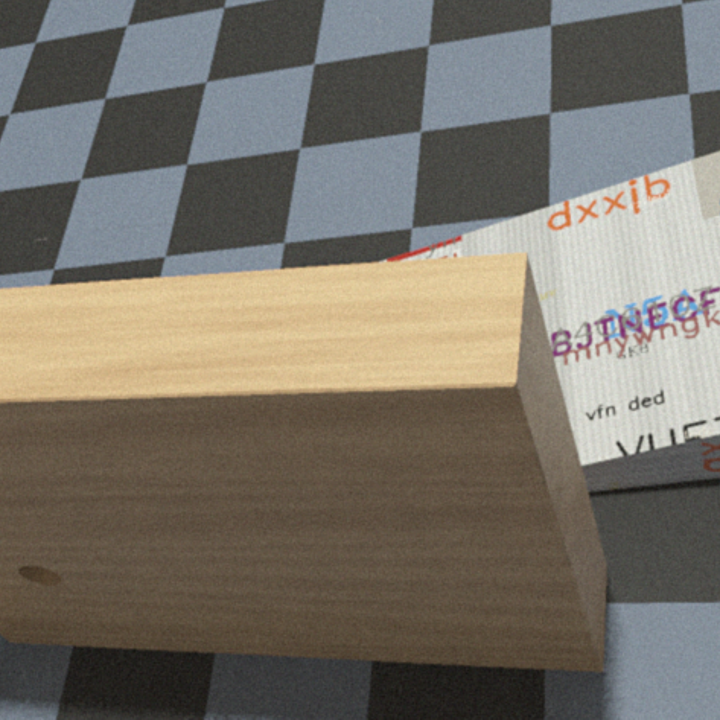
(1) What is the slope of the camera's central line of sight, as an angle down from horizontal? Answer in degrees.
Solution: 51
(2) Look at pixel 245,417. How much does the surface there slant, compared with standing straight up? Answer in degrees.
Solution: 0
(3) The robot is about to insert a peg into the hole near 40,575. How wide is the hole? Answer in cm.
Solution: 1.1
